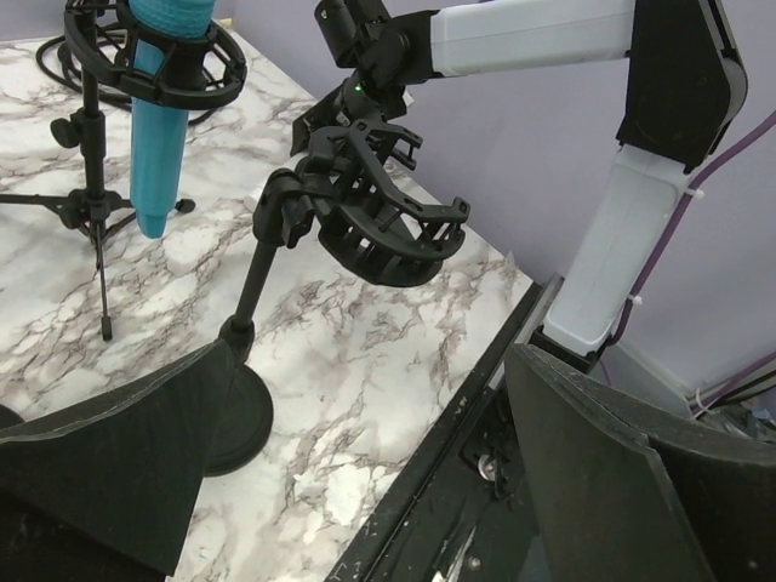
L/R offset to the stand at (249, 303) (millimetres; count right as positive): -83
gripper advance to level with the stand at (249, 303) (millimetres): 108
